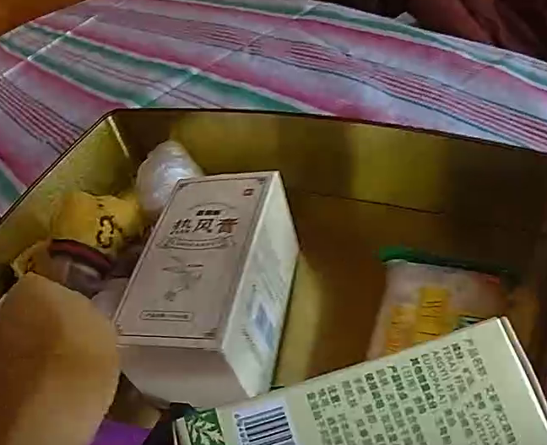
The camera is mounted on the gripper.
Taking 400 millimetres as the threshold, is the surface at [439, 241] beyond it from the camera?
no
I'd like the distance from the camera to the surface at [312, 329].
226 millimetres
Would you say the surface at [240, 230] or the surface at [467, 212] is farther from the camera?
the surface at [467, 212]
